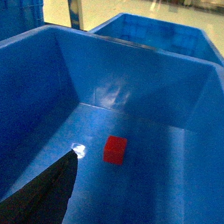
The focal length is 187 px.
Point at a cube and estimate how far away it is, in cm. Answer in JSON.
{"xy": [115, 149], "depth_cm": 32.8}
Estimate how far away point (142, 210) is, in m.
0.291
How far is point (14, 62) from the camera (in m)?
0.286
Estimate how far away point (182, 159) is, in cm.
38.1
